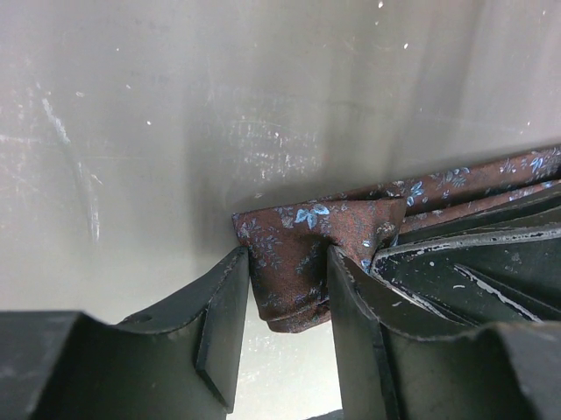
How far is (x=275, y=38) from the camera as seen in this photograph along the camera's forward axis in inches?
5.02

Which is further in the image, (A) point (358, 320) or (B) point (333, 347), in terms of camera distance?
(B) point (333, 347)

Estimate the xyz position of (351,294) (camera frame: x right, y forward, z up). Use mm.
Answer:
(18, 92, -23)

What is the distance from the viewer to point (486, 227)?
0.126 m

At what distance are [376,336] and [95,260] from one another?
11.1cm

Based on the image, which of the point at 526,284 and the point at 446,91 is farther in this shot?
the point at 446,91

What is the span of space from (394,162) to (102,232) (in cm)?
13.3

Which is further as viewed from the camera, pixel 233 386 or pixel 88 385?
pixel 233 386

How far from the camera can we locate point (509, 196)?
197mm

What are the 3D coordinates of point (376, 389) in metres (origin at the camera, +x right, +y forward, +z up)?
(0.018, 0.065, -0.035)

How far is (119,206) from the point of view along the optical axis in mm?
126

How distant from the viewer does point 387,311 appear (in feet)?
0.259

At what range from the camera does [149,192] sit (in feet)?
0.422

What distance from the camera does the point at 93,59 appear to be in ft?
0.356

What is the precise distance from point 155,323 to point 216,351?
20mm

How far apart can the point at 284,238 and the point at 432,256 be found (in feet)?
0.192

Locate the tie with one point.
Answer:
[294, 249]

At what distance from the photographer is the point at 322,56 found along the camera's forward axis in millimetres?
137
